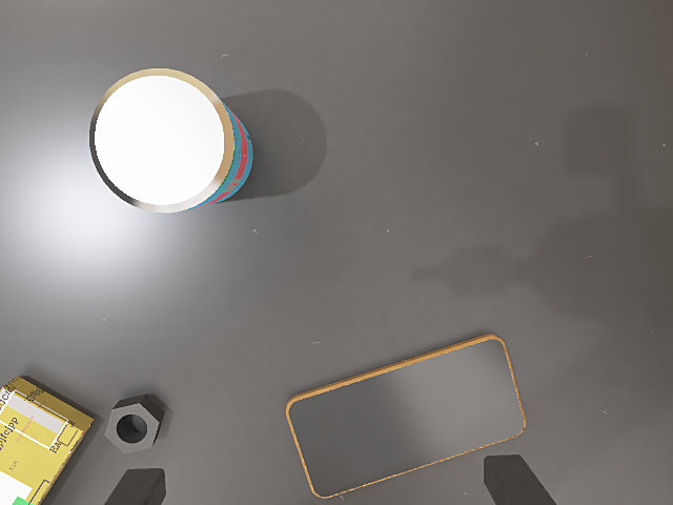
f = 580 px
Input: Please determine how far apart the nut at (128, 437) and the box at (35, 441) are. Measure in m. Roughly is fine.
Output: 0.06 metres.
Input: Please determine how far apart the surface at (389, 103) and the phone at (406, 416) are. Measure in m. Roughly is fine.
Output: 0.22 metres.
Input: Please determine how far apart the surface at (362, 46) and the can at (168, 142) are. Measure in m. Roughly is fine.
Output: 0.17 metres.
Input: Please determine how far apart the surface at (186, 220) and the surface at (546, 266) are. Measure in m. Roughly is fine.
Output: 0.25 metres.
